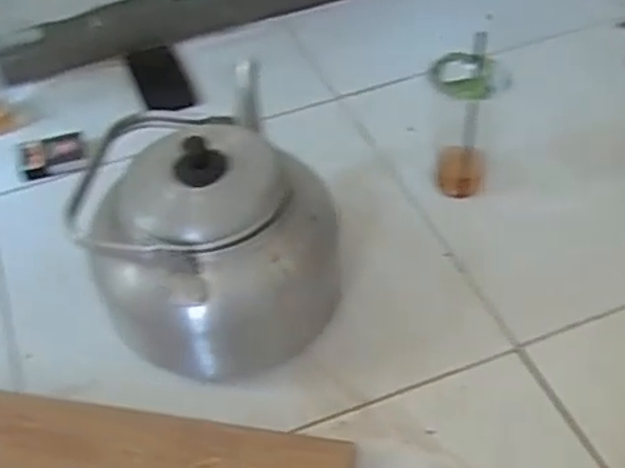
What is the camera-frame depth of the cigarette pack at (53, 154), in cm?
106.0
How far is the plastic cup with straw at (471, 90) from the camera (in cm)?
93.6
